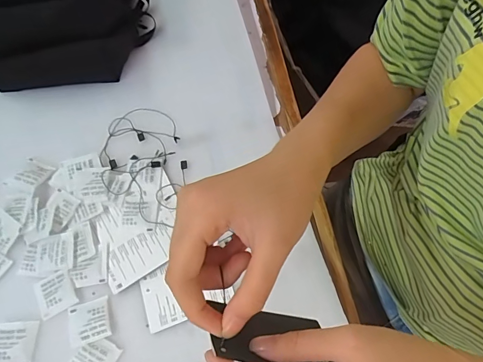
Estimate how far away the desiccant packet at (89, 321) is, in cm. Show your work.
Endpoints: (68, 329), (110, 316)
True size ≈ 4.4 cm
Size in pixels = √((110 − 68)² + (329 − 316)²) = 44 px
Focal length ≈ 370 px
Distance from the camera = focal length × true size / size in pixels = 370 × 4.4 / 44 = 37.0 cm
